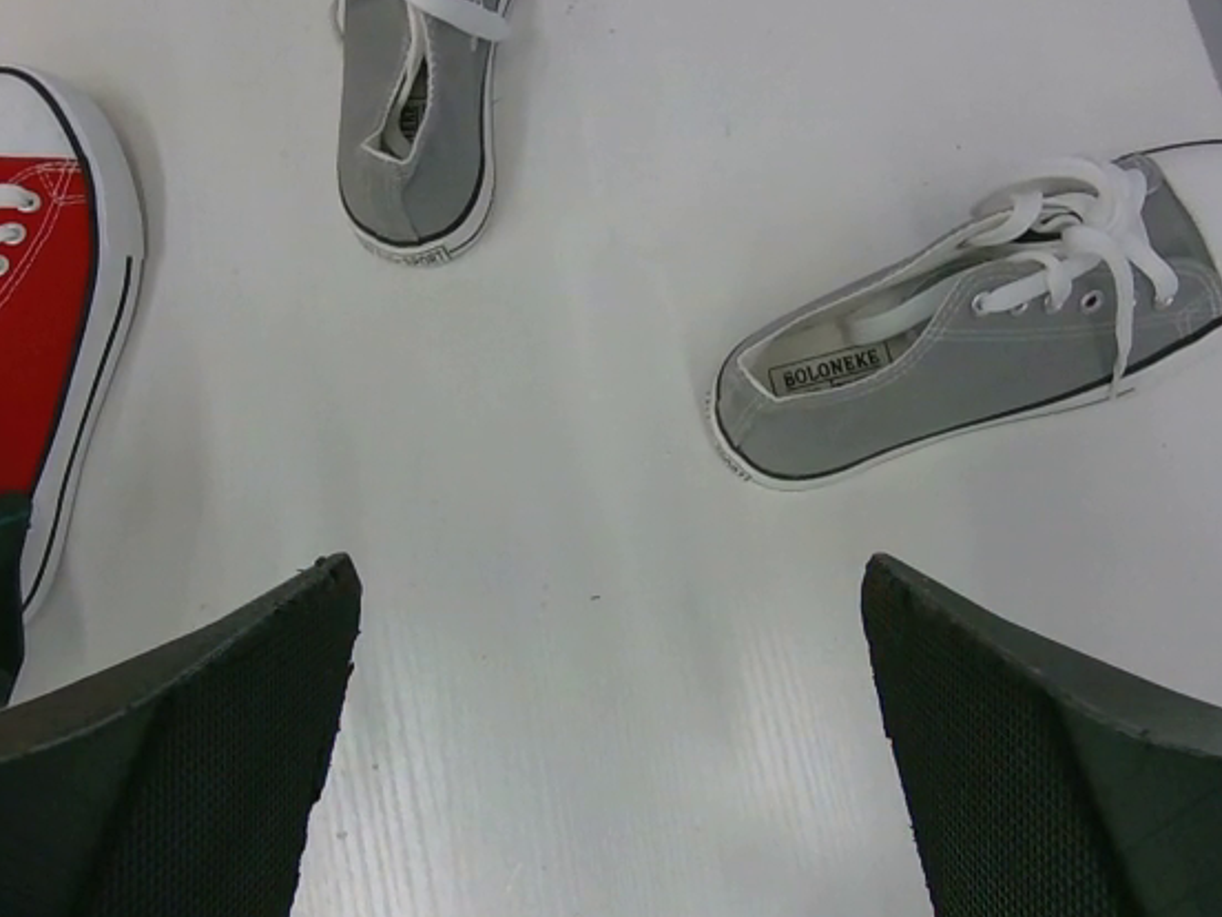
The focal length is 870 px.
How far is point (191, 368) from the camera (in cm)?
37.7
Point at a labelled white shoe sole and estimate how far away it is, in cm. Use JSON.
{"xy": [454, 242], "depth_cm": 37.1}
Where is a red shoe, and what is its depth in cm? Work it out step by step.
Location: (27, 220)
Edge pixels: (27, 71), (27, 614)
Size in pixels = 614 - 71 = 543 px
Actual size ≈ 22.8 cm
Depth = focal length * actual size / size in pixels = 870 * 22.8 / 543 = 36.5 cm
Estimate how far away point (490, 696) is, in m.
0.34
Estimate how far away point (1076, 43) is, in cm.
39.7
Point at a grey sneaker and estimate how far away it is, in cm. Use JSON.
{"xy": [1094, 271], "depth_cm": 30.6}
